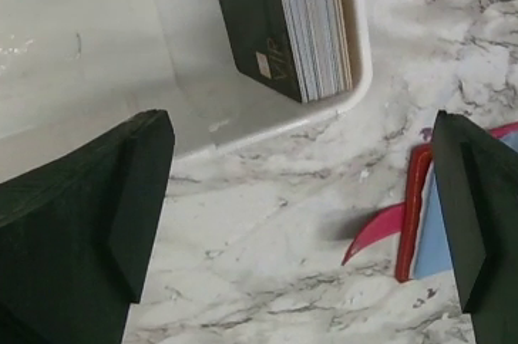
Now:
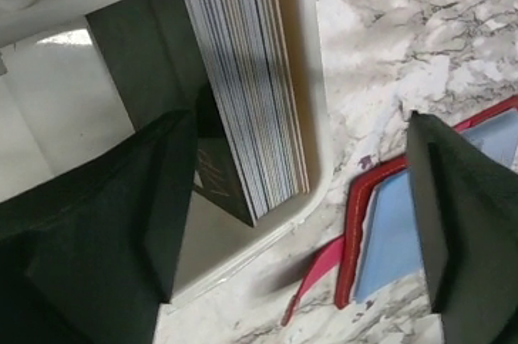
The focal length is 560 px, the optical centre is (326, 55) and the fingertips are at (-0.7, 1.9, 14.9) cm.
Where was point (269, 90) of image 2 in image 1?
out of view
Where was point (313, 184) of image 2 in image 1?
[355, 83]
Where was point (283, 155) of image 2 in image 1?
[332, 51]
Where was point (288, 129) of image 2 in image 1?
[336, 28]
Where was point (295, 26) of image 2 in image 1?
out of view
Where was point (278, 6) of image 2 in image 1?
out of view
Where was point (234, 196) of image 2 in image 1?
[289, 76]
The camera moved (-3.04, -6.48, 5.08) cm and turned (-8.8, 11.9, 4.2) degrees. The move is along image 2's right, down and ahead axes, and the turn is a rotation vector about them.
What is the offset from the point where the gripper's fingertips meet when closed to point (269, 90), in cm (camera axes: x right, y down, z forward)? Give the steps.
Same point in image 1: out of view, so can't triangulate
Depth by eye ≈ 14.8 cm
Right of the camera = (x - centre x) * depth / focal length = (269 - 326) * 14.8 / 560 = -1.5 cm
Down from the camera = (y - centre y) * depth / focal length = (90 - 55) * 14.8 / 560 = 0.9 cm
Offset = (right, down, depth) - fingertips = (-1.5, 0.9, 14.8) - (-0.7, 1.9, 14.9) = (-0.8, -1.0, -0.1) cm
Between the fingers? maybe
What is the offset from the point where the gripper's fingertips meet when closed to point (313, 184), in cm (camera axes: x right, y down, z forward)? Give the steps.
Same point in image 1: (355, 83)
Lens distortion: small
Corrected for the turn = (355, 83) rotated by (8.8, -11.9, -4.2) degrees = (237, -2)
Shift in y = -2 - 184 = -186 px
Pixels from centre = -2 - 55 = -57 px
Depth = (focal length * move down - pixels from centre * move ahead) / shift = (560 * (-6.48) - (-57) * 5.08) / (-186) = (-3628.8 - (-289.56)) / (-186) = -3339.24 / (-186) = 18.0 cm
Right of the camera = (x - centre x) * depth / focal length = (313 - 326) * 18.0 / 560 = -0.4 cm
Down from the camera = (y - centre y) * depth / focal length = (184 - 55) * 18.0 / 560 = 4.1 cm
Offset = (right, down, depth) - fingertips = (-0.4, 4.1, 18.0) - (-0.7, 1.9, 14.9) = (0.3, 2.2, 3.1) cm
Between the fingers? no
